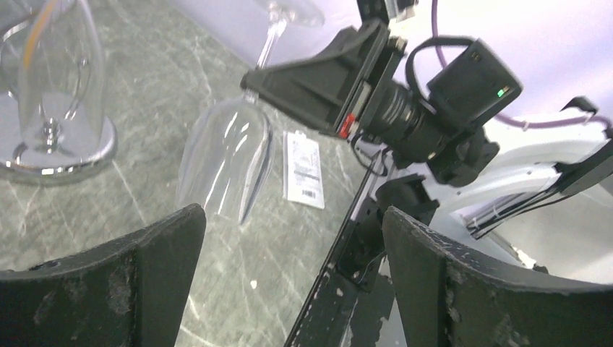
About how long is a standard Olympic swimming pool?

An Olympic swimming pool is about 50 metres long.

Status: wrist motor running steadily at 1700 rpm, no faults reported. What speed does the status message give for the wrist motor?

1700 rpm

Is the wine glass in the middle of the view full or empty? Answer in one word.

Empty

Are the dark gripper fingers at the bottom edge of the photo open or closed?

The gripper is open, with a wide gap between its two fingers.

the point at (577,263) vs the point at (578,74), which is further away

The point at (577,263)

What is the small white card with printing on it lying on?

It is lying on the grey speckled surface.

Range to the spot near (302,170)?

58.4 cm

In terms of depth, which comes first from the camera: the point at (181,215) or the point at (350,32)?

The point at (181,215)

